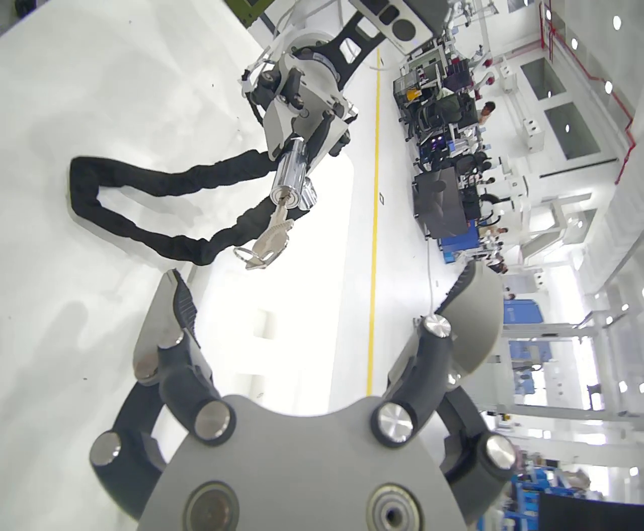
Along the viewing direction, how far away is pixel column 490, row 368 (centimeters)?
Roughly 232.2 centimeters.
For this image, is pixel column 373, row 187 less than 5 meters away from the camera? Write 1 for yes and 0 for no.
1
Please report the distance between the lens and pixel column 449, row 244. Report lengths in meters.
That's 4.573 meters.
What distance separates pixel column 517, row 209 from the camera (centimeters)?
Roughly 372.3 centimeters from the viewpoint.
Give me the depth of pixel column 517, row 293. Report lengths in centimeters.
Around 482.7 centimeters.
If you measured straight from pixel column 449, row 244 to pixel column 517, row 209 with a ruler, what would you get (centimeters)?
Estimated: 123.9 centimeters.
